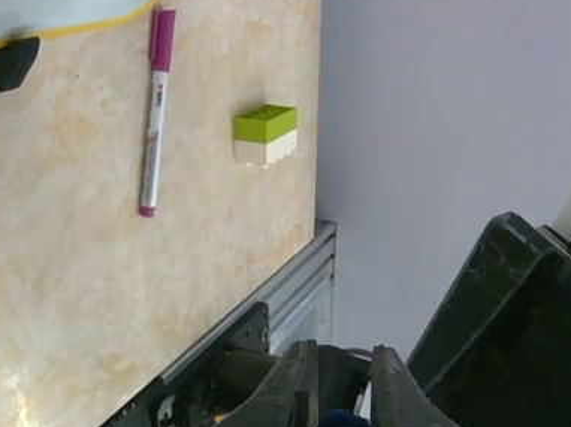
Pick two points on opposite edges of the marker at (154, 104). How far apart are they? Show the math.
Actual size ≈ 13.8 cm
Opposite edges: (143, 215), (164, 11)
Size in pixels = √((164 - 143)² + (215 - 11)²) = 205 px
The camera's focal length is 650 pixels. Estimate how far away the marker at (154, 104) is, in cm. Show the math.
Distance = focal length × actual size / size in pixels = 650 × 13.8 / 205 = 43.8 cm
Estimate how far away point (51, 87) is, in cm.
35.9
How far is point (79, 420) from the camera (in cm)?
43.9
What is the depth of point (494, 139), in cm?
74.8
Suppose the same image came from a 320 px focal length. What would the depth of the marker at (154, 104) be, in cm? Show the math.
Distance = focal length × actual size / size in pixels = 320 × 13.8 / 205 = 21.5 cm
